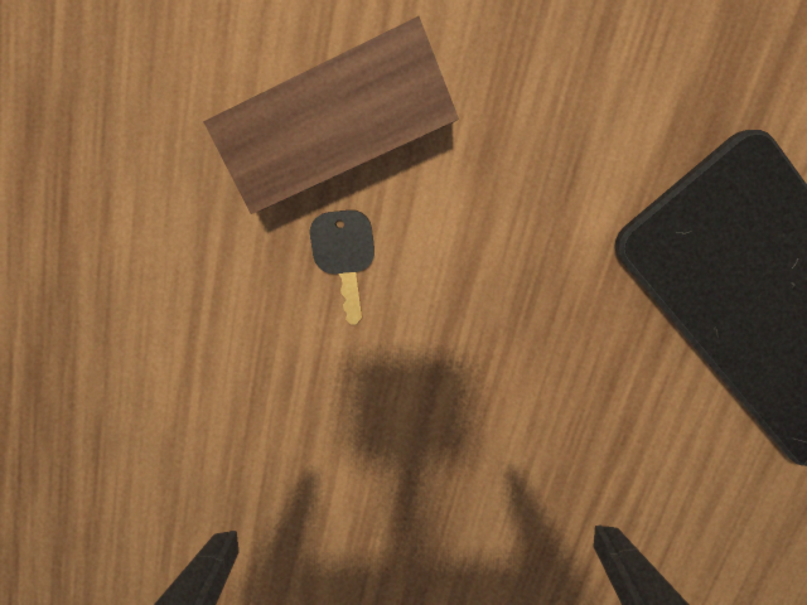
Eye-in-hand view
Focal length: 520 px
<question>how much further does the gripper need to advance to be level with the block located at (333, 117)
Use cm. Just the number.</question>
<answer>10.5</answer>
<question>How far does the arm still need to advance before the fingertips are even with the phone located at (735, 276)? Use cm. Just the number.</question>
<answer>13.0</answer>
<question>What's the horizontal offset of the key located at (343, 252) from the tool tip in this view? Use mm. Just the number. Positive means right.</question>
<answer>-30</answer>
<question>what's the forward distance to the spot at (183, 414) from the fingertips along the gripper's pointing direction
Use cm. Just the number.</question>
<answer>14.2</answer>
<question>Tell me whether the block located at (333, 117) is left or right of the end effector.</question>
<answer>left</answer>
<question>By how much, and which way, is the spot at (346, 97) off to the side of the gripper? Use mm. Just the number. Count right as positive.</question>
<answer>-24</answer>
